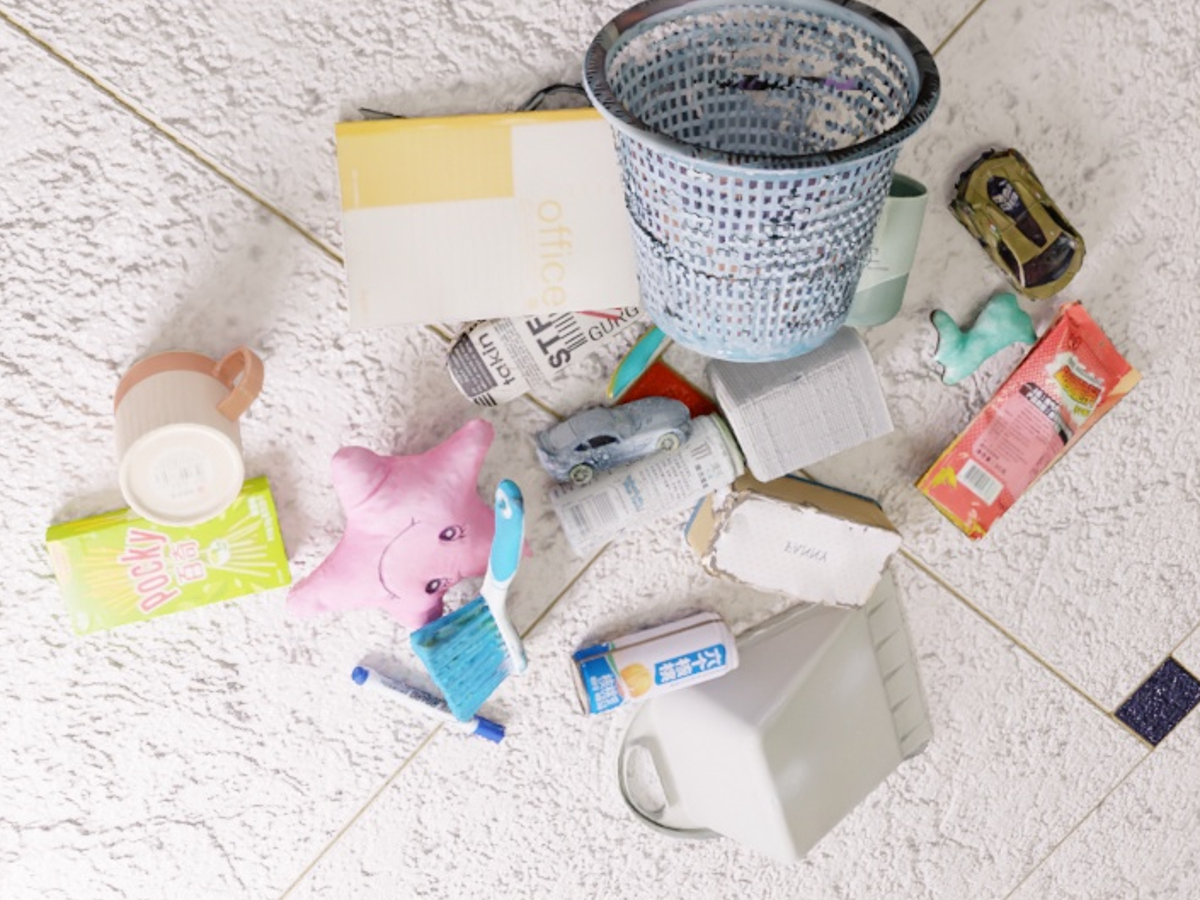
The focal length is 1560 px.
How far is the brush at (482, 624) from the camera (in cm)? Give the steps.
Edge pixels: (508, 480), (459, 720)
Physical size across the line of sight ≈ 17.9 cm
Apparent size = sqrt((508 - 459)^2 + (720 - 480)^2) = 245 px
Depth = focal length * physical size / apparent size = 1560 * 17.9 / 245 = 114.0 cm
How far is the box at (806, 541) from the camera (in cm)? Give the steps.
Edge pixels: (698, 505), (886, 565)
Physical size across the line of sight ≈ 16.3 cm
Apparent size = sqrt((886 - 698)^2 + (565 - 505)^2) = 197 px
Depth = focal length * physical size / apparent size = 1560 * 16.3 / 197 = 129.1 cm
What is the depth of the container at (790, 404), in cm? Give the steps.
Edge pixels: (729, 427), (876, 369)
Physical size across the line of sight ≈ 12.2 cm
Apparent size = sqrt((876 - 729)^2 + (427 - 369)^2) = 158 px
Depth = focal length * physical size / apparent size = 1560 * 12.2 / 158 = 120.5 cm
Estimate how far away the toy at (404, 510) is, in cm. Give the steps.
Edge pixels: (290, 609), (491, 424)
Physical size across the line of sight ≈ 20.2 cm
Apparent size = sqrt((491 - 290)^2 + (609 - 424)^2) = 273 px
Depth = focal length * physical size / apparent size = 1560 * 20.2 / 273 = 115.4 cm
